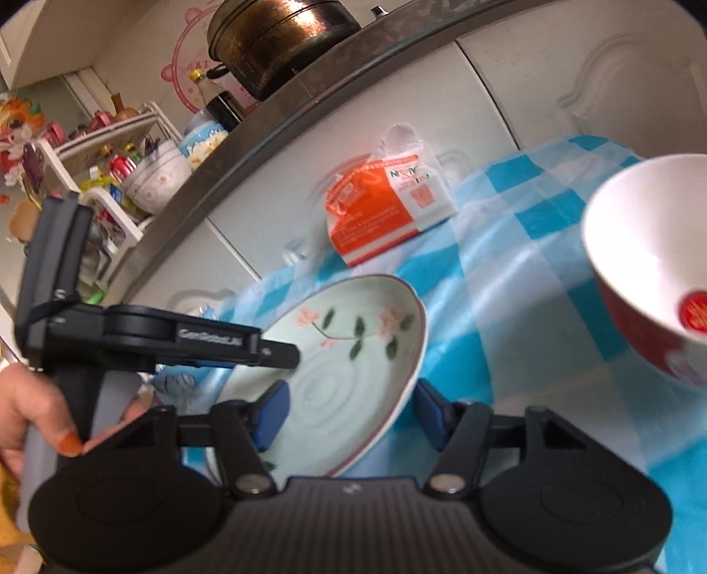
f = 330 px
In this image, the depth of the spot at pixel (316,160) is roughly 0.35 m.
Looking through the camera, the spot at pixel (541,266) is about 0.17 m away.
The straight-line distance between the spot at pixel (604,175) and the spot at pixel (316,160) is 0.29 m.
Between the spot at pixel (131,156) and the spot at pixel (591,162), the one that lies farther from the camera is the spot at pixel (131,156).
